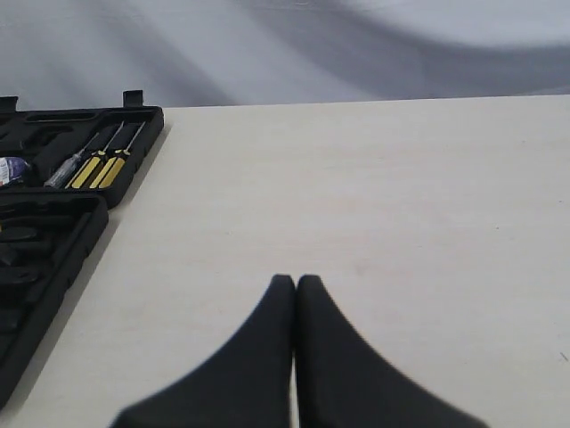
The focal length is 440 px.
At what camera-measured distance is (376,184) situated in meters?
0.48

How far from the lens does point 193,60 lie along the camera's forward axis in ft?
2.91

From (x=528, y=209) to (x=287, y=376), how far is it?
1.399ft

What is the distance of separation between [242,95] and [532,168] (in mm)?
593

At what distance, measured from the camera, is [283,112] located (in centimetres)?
65.2

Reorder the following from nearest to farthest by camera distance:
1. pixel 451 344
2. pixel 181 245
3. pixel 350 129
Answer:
pixel 451 344 → pixel 181 245 → pixel 350 129

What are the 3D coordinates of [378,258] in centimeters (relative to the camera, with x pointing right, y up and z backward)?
(8.2, -5.2, -38.1)

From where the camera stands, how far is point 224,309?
0.34 meters

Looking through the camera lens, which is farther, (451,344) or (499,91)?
(499,91)

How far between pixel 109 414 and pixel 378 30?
2.533ft

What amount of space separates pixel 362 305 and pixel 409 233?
0.331 feet

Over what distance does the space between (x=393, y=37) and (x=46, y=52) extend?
0.68 m

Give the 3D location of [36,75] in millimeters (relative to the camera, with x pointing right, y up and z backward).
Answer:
(-504, 249, -901)

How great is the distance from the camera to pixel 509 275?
35.7cm

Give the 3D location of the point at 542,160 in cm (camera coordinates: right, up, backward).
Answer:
(29.2, 4.1, -49.9)

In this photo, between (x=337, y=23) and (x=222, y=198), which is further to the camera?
(x=337, y=23)

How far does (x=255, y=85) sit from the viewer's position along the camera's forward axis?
90.9 cm

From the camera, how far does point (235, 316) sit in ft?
1.10

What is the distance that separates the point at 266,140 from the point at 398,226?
0.23 m

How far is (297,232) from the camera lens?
41.7cm

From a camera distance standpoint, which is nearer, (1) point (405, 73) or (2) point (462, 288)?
(2) point (462, 288)

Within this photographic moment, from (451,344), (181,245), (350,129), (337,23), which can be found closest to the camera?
(451,344)

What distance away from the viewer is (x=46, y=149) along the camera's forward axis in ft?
1.76
